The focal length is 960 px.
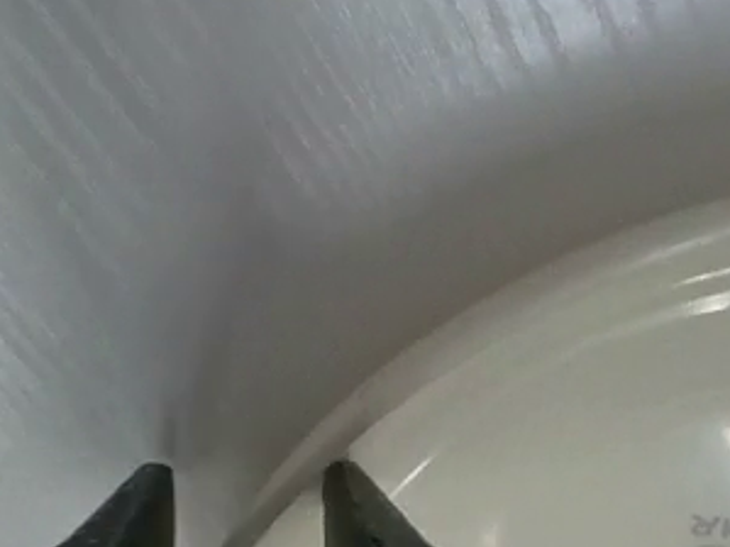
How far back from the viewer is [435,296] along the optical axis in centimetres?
14.2

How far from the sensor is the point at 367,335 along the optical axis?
0.14m

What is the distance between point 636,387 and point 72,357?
0.285 feet

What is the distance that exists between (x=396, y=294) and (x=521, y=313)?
0.02m

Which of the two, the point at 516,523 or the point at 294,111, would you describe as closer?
the point at 294,111

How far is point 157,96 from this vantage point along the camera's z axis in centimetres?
12.2

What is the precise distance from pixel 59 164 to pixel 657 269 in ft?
0.28

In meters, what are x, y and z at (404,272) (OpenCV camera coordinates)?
(0.005, 0.000, 0.140)

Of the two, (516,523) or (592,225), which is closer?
(592,225)

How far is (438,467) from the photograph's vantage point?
15.5cm

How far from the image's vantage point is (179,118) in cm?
12.3

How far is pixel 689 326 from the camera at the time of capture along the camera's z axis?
0.15m

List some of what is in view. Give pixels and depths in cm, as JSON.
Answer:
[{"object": "cream plate", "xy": [711, 489], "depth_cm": 16.6}]

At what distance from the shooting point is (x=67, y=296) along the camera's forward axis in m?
0.13

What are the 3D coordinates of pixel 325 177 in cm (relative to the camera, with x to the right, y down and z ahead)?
(-0.5, -1.3, 13.0)

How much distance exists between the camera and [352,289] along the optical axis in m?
0.14

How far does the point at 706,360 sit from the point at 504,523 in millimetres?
43
